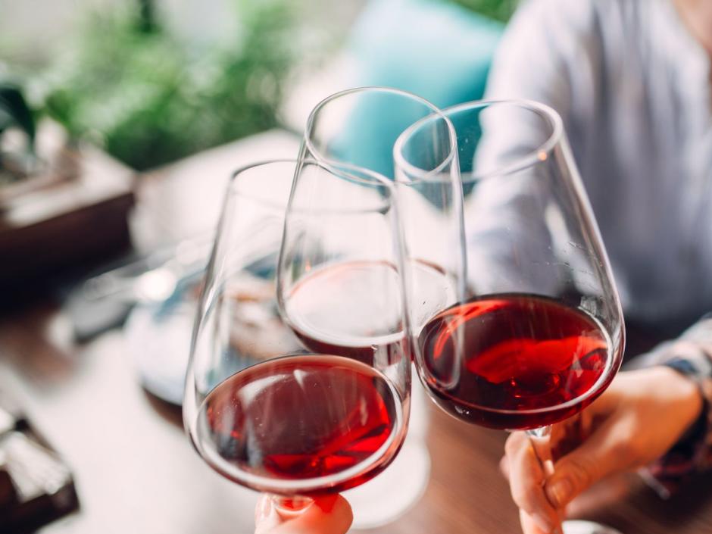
true distance the red wine in glass at (303, 421) to the wine glass at (527, 338) (millimeters) = 100
real distance point (235, 501) to point (704, 482) (millimeters) = 253
range to the red wine in glass at (303, 421) (millimeters) = 508
the wine glass at (527, 338) camera distance (millimeters) = 519
